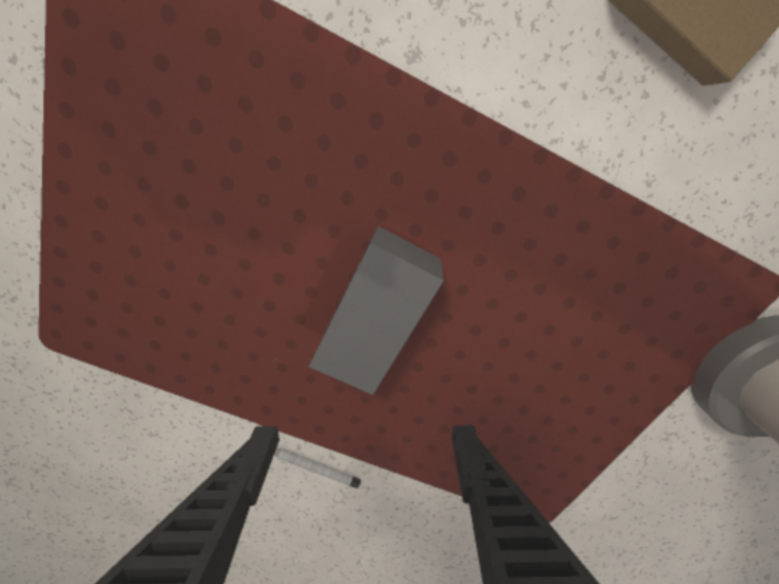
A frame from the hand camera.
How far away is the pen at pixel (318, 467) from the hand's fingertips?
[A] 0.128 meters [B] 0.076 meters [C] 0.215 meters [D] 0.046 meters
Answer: [C]
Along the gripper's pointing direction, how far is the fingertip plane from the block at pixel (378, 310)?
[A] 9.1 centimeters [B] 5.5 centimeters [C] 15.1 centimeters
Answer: [A]
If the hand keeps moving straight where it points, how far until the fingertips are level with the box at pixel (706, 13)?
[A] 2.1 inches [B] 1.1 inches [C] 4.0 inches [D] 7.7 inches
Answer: [C]
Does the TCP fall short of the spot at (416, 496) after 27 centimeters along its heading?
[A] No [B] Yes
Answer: [A]
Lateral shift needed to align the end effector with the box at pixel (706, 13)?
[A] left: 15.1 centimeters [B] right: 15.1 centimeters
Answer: [B]
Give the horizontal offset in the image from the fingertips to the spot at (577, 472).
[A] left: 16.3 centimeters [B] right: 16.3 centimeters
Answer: [B]
